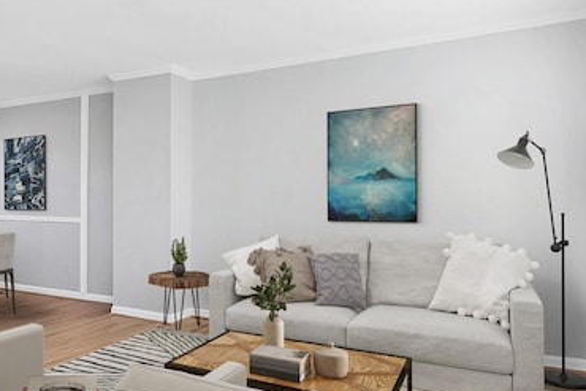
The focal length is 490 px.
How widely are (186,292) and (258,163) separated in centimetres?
151

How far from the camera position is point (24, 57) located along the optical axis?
14.4 ft

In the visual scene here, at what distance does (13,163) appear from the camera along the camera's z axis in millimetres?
6178

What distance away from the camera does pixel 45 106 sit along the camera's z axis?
600 centimetres

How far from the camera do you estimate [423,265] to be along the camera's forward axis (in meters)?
3.92

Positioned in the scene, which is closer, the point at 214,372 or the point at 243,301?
the point at 214,372

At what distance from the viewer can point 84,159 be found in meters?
5.71

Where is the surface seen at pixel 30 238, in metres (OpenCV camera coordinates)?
(-3.49, 0.57, 6.08)

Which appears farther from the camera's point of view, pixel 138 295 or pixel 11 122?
pixel 11 122

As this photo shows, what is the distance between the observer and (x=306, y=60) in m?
4.68

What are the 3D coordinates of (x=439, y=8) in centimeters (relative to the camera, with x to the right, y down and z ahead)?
(99, -131, 373)

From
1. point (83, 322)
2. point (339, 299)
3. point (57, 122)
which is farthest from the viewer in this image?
point (57, 122)

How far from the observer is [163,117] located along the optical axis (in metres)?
4.85

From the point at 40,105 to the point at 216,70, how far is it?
8.89ft

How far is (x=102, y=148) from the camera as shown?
5.66 m

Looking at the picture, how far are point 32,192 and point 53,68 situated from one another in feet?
6.74

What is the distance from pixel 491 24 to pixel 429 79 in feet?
1.85

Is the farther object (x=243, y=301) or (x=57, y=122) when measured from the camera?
(x=57, y=122)

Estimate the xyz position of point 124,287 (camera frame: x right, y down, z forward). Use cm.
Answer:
(-180, 98, 501)

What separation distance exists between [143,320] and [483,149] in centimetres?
346

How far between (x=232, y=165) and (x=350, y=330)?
2.24 metres

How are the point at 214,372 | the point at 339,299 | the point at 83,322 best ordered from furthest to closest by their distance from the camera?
the point at 83,322, the point at 339,299, the point at 214,372

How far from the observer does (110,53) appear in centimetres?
433
